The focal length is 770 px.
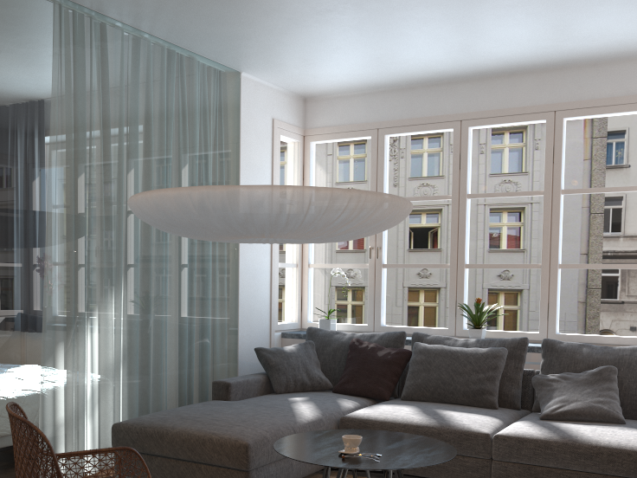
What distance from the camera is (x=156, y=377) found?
194 inches

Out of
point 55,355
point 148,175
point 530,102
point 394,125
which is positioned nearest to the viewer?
point 55,355

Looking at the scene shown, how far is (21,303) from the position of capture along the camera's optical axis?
13.2 ft

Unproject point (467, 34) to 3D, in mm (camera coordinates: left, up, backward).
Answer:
(-926, 1262, -4999)

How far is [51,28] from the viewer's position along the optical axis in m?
4.28

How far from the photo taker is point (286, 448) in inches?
134

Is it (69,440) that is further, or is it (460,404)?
(460,404)

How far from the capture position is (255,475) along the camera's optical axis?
389cm

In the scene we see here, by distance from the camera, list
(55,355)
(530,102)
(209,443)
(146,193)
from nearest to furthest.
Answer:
(146,193), (209,443), (55,355), (530,102)

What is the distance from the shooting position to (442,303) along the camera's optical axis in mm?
63580

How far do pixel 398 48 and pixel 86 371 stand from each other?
9.56 feet

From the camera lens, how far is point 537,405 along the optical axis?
16.0 ft

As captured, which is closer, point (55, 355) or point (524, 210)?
point (55, 355)

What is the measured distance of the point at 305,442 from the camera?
3566mm

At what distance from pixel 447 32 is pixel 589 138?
57.1 m

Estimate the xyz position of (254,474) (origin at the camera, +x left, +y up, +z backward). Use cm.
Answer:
(33, -122, -388)

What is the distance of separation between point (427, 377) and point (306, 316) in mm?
1696

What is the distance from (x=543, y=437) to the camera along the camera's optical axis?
4118mm

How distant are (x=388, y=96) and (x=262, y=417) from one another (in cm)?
305

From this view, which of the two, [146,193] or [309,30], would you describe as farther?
[309,30]

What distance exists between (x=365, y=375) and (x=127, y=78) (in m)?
2.50

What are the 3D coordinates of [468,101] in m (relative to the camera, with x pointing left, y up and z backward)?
(-1.13, 1.02, -6.01)

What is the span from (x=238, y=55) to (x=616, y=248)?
56708mm
